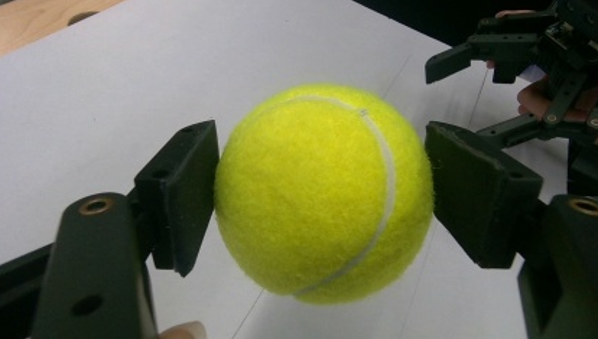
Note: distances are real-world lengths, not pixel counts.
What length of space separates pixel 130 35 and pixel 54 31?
0.309 feet

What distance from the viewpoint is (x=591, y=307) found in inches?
1.96

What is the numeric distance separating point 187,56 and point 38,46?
0.423 ft

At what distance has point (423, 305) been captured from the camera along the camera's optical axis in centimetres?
21.8

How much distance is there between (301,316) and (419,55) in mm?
348

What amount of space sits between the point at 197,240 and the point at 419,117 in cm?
29.9

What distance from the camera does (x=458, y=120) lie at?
34.0cm

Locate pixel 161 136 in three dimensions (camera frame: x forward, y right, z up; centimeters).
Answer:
(25.5, -11.2, 2.7)

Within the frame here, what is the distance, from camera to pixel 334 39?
15.07 inches

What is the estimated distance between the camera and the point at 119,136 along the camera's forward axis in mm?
248

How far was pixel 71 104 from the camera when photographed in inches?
10.08

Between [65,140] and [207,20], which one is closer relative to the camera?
[65,140]

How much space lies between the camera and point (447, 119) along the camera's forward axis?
33.8 centimetres

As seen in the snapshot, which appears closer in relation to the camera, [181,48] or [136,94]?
[136,94]

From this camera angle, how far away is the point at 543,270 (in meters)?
0.068

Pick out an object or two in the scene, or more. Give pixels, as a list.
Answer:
- yellow tennis ball [324,188]

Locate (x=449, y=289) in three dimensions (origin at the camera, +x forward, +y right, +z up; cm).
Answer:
(22.9, 11.1, -8.8)

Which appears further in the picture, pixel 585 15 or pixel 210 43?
pixel 210 43
